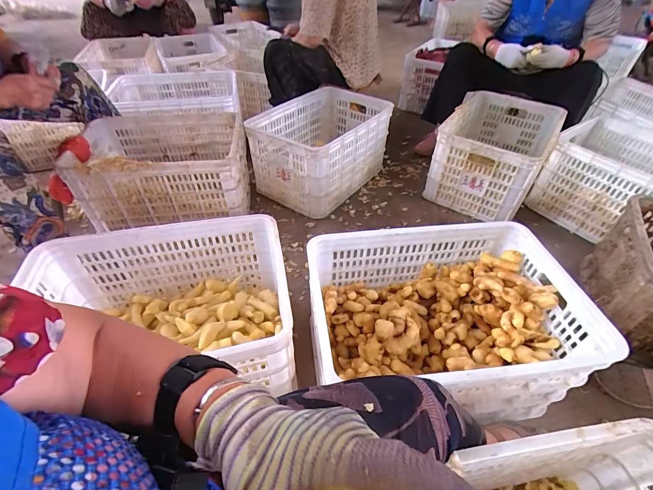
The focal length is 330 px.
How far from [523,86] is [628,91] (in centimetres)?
63.7

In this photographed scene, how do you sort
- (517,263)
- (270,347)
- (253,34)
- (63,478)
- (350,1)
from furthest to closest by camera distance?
(253,34) → (350,1) → (517,263) → (270,347) → (63,478)

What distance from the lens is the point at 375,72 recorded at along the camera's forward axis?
153.7 centimetres

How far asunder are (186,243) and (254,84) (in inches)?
39.42

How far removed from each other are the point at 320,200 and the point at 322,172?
3.77 inches

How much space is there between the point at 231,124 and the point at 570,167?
3.987ft

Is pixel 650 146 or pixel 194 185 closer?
pixel 194 185

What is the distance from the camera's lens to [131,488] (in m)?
0.172

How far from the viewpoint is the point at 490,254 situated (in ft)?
2.759

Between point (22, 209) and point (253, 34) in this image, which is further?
point (253, 34)

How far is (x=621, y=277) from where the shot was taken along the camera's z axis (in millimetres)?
825

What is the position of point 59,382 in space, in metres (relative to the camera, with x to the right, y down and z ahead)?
(-0.181, 0.093, 0.223)

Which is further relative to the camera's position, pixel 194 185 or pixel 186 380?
pixel 194 185

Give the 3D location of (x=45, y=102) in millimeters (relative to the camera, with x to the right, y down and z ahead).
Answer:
(-692, -351, 809)

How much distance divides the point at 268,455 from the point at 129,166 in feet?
3.070

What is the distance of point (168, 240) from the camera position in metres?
0.763

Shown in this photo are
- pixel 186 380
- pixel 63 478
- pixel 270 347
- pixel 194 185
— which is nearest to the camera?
pixel 63 478

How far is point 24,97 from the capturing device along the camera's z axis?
31.00 inches

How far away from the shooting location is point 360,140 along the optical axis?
121.1 cm

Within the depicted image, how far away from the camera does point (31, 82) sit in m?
0.772

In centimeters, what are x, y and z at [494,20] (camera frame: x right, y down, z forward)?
(73.0, -97.4, 142.7)

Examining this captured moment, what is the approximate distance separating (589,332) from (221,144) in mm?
1254

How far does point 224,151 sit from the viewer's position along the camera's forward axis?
4.304 feet
